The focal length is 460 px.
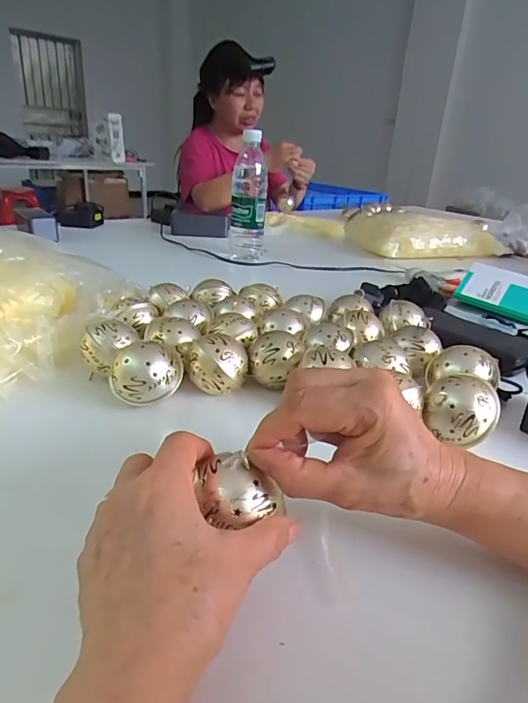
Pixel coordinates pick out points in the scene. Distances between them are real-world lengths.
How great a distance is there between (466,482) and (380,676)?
0.103 m

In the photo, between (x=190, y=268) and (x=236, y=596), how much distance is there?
83.4cm

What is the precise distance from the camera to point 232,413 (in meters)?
0.419

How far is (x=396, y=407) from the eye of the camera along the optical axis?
22.8cm

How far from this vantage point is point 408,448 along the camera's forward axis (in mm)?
232

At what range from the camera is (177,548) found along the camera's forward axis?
18.4 cm

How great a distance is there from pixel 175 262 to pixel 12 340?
607 millimetres

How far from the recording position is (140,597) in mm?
169

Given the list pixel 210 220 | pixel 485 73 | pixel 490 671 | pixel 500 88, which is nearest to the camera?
pixel 490 671

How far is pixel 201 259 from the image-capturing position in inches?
36.48

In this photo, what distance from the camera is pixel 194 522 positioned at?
0.647 ft

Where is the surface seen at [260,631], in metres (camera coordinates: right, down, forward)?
(-0.002, 0.135, 0.223)

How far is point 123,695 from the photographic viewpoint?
142 mm

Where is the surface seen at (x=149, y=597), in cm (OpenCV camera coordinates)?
(-4.1, 8.9, 16.8)

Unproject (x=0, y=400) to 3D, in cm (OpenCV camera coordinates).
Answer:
(-22.3, 4.1, 39.2)

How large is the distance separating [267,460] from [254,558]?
1.99 inches

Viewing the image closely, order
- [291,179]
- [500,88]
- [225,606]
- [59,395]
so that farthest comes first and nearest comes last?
[291,179] → [500,88] → [59,395] → [225,606]

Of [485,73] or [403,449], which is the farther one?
[485,73]

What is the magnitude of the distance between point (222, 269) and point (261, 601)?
2.366ft

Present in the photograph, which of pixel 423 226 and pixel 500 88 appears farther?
pixel 423 226

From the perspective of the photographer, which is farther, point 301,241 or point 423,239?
point 301,241

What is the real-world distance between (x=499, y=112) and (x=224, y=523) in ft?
2.202

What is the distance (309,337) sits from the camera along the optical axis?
0.456 m
